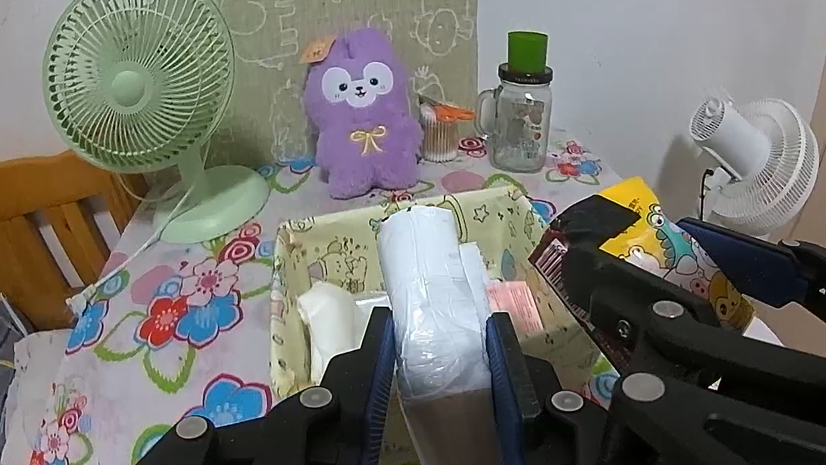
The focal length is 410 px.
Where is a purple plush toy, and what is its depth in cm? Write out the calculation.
Position in the image: (355, 91)
Edge pixels: (312, 124), (408, 103)
Size in pixels = sqrt((408 - 312)**2 + (124 - 103)**2) = 98 px
Real size ~ 12.4 cm
Distance from the camera = focal length * real size / size in pixels = 410 * 12.4 / 98 = 51.9 cm
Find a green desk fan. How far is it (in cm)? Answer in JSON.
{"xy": [139, 58], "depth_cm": 28.3}
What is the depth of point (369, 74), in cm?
49.6
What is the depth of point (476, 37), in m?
0.580
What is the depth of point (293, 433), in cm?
6.6
